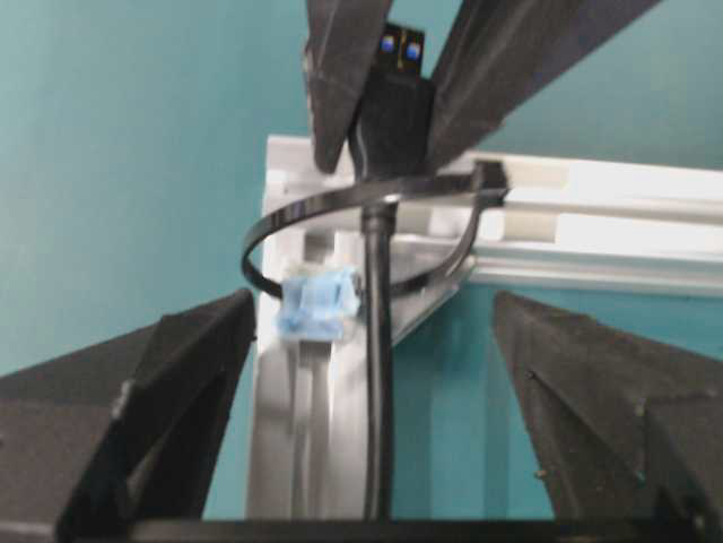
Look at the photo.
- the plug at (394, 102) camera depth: 13.7 cm
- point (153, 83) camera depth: 23.2 cm
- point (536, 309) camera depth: 13.6 cm
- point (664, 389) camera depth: 8.9 cm
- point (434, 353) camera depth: 21.0 cm
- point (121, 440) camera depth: 8.1 cm
